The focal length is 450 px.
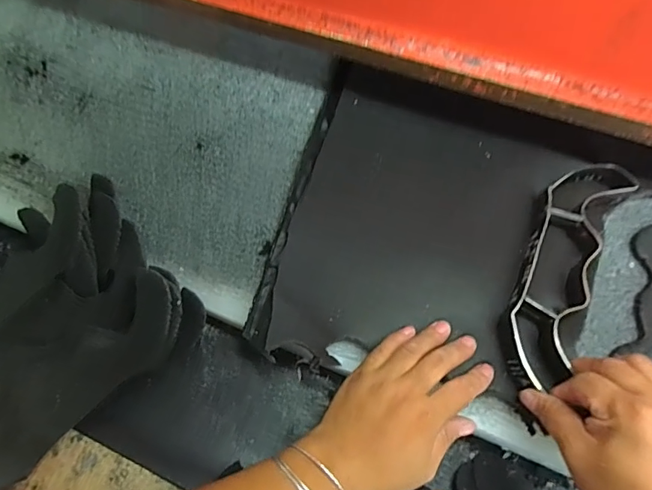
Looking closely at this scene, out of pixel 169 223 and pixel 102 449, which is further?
pixel 169 223

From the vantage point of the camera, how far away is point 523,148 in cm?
50.2

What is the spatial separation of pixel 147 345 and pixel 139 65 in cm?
33.7

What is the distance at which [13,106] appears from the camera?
1.597 feet

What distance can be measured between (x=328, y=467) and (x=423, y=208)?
0.864 ft

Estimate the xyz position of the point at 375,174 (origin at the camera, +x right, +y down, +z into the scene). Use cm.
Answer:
(5.1, -7.5, 48.2)

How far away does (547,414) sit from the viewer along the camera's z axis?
35.1 centimetres

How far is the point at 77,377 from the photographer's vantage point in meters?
0.39

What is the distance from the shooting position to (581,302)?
402mm

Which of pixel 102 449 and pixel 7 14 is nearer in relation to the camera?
pixel 102 449

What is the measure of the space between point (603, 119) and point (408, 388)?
0.29 meters

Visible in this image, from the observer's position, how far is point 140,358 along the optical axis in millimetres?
406

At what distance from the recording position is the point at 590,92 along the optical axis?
0.41m

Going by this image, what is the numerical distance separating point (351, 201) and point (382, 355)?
16.1 cm

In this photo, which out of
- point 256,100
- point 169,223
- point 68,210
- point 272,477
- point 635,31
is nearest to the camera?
point 272,477

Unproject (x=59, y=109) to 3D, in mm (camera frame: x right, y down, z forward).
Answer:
(-311, -158, 492)

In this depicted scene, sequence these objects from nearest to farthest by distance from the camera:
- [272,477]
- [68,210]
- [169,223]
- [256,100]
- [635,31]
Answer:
1. [272,477]
2. [635,31]
3. [68,210]
4. [169,223]
5. [256,100]

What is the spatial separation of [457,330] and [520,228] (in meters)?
0.13

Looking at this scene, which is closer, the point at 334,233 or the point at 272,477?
the point at 272,477

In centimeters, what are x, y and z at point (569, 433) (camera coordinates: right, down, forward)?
(16.4, 12.8, 32.6)

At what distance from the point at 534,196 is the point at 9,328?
1.688 ft

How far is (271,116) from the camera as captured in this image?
49.9cm

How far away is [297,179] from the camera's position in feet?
1.52
